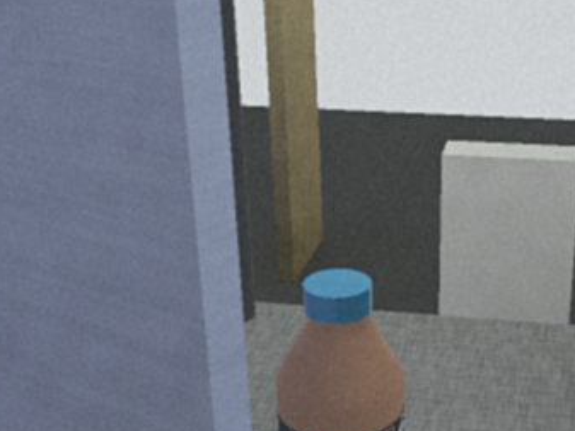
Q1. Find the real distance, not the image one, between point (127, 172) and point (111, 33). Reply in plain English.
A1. About 3.4 cm apart.

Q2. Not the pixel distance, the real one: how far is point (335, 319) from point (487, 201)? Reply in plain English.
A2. I'd say 185.9 cm.

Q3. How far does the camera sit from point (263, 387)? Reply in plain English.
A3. The depth is 62.6 cm.

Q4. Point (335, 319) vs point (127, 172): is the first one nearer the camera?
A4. no

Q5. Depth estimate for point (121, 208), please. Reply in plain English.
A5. Roughly 24.1 cm from the viewpoint.

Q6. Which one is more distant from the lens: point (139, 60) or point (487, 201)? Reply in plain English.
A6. Probably point (487, 201).

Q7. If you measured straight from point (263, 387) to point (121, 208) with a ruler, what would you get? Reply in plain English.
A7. Best guess: 40.3 cm.

